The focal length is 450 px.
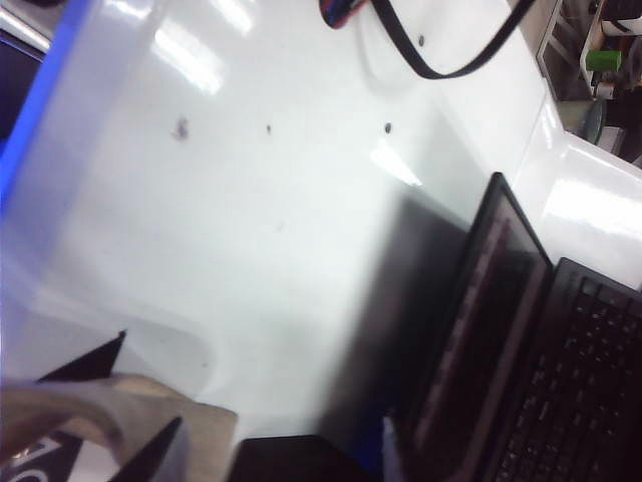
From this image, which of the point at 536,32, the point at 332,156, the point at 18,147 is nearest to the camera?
the point at 18,147

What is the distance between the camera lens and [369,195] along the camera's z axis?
25.4cm

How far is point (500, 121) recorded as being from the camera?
0.355 m

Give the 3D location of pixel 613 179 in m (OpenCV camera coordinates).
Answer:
(0.311, -0.069, 0.501)

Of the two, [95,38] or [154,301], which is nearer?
[95,38]

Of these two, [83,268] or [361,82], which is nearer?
[83,268]

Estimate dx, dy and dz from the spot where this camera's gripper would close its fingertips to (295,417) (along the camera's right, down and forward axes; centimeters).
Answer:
(-1.0, 6.0, 16.0)

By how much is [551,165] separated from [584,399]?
0.233 meters

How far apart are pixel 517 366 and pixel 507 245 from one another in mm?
170

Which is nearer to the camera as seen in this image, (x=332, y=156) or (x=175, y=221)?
(x=175, y=221)

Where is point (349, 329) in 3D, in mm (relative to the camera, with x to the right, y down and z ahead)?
(12, 53, 275)

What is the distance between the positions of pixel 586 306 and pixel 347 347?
285 mm

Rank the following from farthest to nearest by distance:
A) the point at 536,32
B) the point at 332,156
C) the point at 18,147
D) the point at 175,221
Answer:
the point at 536,32, the point at 332,156, the point at 175,221, the point at 18,147

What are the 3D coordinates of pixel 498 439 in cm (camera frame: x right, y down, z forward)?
(15.4, 18.0, 41.8)

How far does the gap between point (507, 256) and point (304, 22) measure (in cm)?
20.6

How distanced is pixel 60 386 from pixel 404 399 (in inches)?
7.29

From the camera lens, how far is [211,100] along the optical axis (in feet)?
0.542

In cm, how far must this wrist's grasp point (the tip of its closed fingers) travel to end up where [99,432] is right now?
9.2

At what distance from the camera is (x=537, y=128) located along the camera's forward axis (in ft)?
1.371

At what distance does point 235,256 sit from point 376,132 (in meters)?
0.105

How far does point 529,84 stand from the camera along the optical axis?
14.88 inches

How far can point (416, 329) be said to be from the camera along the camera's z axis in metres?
0.342

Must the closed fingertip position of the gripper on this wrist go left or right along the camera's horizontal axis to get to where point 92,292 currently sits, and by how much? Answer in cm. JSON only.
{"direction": "left", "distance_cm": 6.9}

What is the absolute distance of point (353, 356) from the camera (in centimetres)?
28.5

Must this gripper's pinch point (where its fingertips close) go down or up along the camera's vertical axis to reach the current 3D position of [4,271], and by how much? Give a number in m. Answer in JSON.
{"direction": "up", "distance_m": 0.030}

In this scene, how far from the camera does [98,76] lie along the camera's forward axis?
13.6 cm

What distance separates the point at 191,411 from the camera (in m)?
0.191
